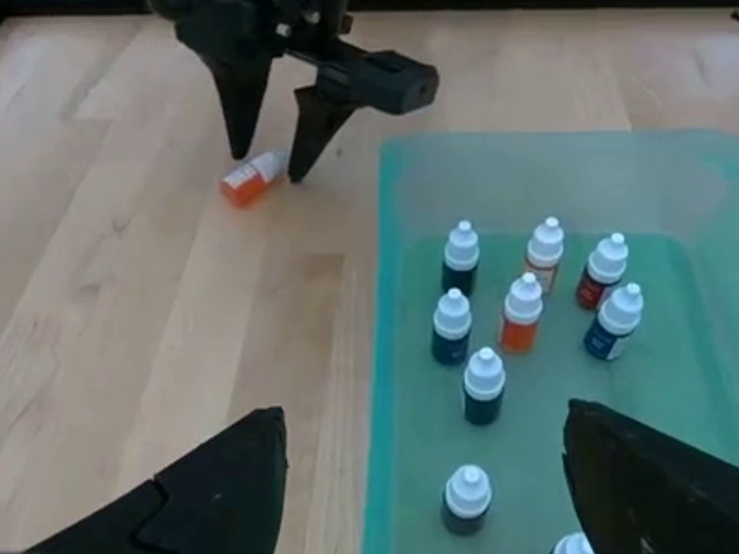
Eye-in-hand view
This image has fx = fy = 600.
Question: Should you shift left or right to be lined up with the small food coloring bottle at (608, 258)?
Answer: My answer: right.

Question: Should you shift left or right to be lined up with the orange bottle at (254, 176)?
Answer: My answer: left.

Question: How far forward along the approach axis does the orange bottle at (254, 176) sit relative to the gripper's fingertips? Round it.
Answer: About 0.30 m.

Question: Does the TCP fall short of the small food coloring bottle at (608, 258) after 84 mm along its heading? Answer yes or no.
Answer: Yes

